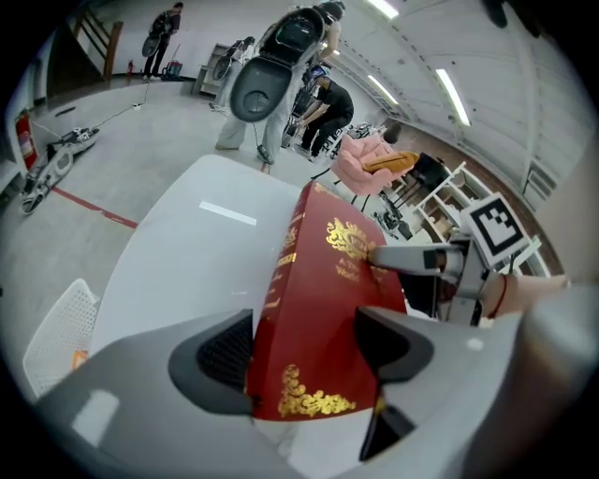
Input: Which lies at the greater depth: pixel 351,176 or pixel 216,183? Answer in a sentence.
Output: Pixel 351,176 is further.
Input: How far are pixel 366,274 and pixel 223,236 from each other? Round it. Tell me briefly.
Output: About 17 cm apart.
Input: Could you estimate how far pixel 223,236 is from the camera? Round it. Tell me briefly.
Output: About 15 cm.
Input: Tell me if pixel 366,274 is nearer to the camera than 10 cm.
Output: no
